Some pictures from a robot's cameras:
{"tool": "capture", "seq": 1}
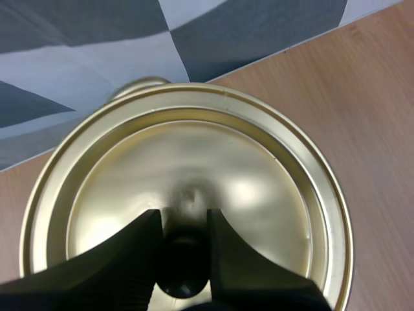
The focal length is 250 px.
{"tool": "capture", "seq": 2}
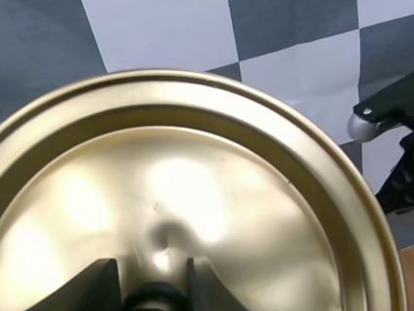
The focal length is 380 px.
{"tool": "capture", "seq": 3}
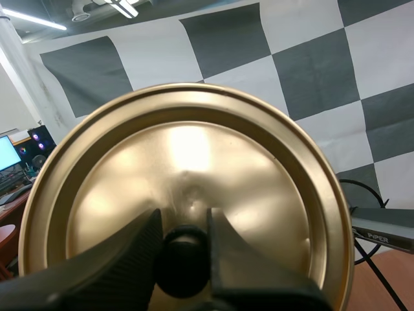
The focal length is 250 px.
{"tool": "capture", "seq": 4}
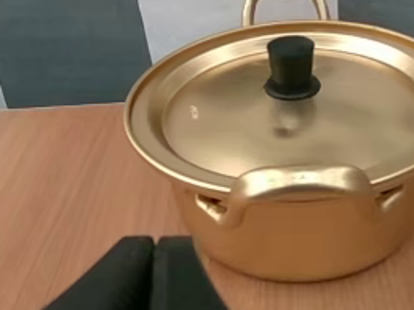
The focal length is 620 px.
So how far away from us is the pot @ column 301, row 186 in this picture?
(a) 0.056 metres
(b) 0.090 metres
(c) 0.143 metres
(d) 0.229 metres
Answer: d
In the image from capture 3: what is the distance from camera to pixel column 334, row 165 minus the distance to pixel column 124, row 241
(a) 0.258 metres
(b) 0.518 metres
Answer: b
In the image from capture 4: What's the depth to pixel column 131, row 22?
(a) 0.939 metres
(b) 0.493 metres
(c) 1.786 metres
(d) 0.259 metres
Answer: b
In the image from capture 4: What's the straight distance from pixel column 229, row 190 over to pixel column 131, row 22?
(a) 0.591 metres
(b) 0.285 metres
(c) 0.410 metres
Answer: b
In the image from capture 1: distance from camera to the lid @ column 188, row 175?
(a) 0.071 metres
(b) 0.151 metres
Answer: b
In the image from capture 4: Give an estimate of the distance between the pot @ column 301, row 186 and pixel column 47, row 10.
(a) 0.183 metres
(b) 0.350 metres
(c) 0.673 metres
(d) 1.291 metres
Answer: b
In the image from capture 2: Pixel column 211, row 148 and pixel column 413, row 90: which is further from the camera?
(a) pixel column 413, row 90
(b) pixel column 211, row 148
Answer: a
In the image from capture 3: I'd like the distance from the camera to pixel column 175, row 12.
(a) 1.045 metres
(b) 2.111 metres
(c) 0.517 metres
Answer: c
